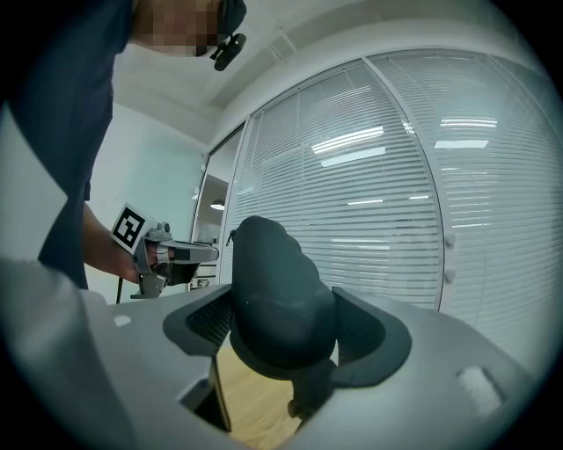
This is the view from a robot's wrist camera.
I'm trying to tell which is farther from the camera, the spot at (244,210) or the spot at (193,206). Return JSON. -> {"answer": "spot at (193,206)"}
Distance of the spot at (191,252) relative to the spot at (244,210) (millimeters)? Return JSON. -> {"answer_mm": 678}
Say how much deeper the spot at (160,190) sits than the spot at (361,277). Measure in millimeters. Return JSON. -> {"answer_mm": 890}
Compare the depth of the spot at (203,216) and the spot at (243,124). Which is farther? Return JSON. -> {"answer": "spot at (203,216)"}
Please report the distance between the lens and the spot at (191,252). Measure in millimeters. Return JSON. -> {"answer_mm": 193}
